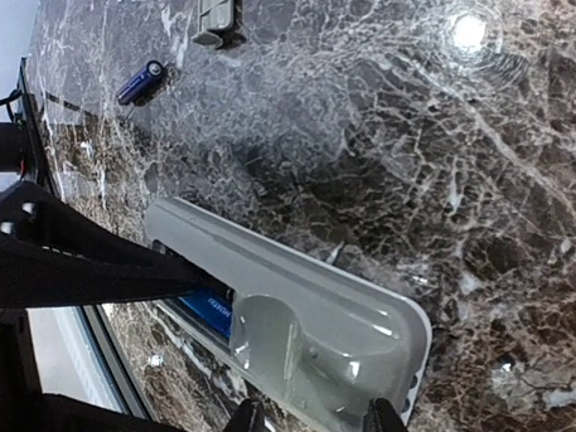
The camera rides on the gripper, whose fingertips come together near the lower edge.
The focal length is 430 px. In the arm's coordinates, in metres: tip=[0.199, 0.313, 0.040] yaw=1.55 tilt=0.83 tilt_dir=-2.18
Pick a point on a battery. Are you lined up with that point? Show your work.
Battery: at (138, 91)
Spot straight below the gripper: (350, 398)
Gap right in the picture ≈ -0.147 m
Gap up in the picture ≈ 0.106 m
Picture right, in the arm's axes = (cos(yaw), sin(yaw)) = (cos(1.55), sin(1.55)) = (0.021, 1.000)
Picture up, in the arm's axes = (-sin(yaw), cos(yaw)) = (-1.000, 0.021)
Move = gap right × picture right + gap up × picture up = -0.147 × (0.021, 1.000) + 0.106 × (-1.000, 0.021) = (-0.109, -0.145) m
Target = tip + move = (0.199, 0.313) + (-0.109, -0.145) = (0.090, 0.168) m
Length of the move = √((-0.109)² + (-0.145)²) = 0.181 m
Lined up (within 0.02 m)? 0.181 ≥ 0.02, so no
